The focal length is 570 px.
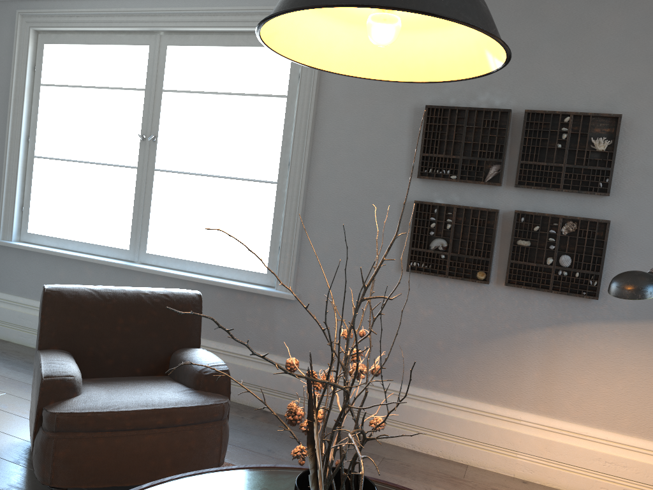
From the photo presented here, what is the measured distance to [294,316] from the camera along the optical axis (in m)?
3.60

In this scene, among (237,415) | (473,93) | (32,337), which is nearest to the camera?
(473,93)

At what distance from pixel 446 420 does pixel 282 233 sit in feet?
4.91

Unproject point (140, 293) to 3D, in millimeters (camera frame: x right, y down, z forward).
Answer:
(-968, 273, 2946)

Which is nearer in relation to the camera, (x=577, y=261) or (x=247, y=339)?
(x=577, y=261)

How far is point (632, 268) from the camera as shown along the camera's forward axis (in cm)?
291

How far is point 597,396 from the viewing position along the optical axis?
298 cm

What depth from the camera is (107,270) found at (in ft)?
13.5

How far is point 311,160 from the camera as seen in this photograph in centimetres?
354

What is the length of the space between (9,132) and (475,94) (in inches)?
139

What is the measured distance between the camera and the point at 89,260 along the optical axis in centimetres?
410

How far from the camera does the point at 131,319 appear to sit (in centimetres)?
289

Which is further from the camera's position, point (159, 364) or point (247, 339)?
point (247, 339)

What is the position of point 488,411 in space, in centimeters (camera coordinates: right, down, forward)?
(91, 95, 315)

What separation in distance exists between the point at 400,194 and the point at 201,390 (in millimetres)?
1585

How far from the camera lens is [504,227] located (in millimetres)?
3135

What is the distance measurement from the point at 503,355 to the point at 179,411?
70.3 inches

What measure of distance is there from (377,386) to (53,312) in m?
1.83

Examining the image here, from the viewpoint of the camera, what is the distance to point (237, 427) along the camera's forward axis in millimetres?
3307

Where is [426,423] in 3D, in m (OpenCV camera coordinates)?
(0.58, 1.05, 3.26)

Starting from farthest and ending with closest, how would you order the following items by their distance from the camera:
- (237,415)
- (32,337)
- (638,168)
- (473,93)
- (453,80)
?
(32,337), (237,415), (473,93), (638,168), (453,80)

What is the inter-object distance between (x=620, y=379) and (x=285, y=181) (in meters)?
2.23

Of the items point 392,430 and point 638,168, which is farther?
point 392,430
